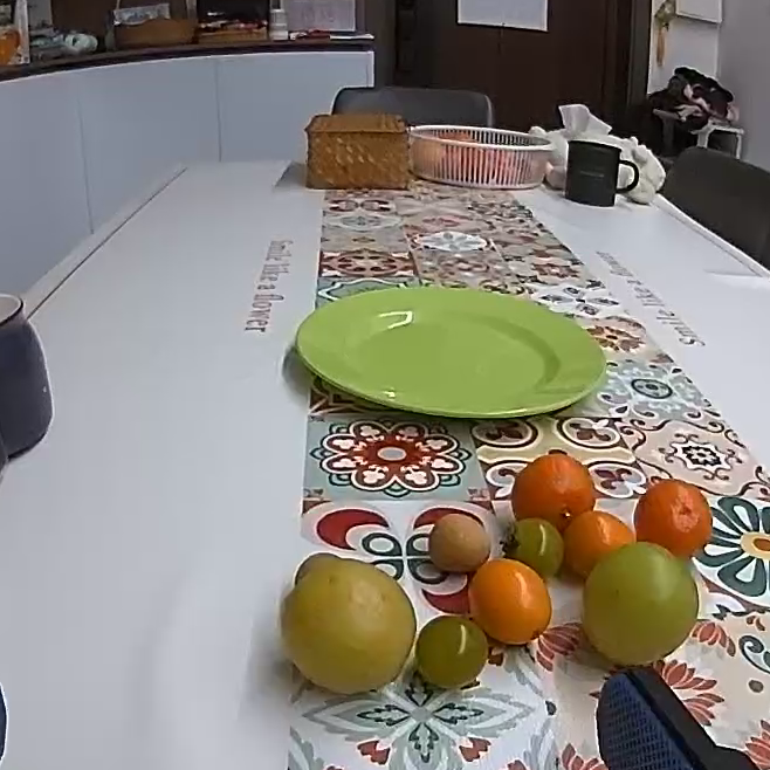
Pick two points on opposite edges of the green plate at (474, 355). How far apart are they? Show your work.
Physical span ≈ 21.8 cm
Edge pixels: (296, 340), (604, 364)
Span in the image = √((604 − 296)² + (364 − 340)²) = 309 px
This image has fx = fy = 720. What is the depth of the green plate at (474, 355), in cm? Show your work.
Depth = focal length × physical span / span in the image = 720 × 21.8 / 309 = 50.8 cm
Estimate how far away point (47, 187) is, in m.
1.748
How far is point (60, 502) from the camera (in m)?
0.377
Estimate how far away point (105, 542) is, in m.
0.349
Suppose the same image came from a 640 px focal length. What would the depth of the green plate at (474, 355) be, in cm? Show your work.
Depth = focal length × physical span / span in the image = 640 × 21.8 / 309 = 45.2 cm
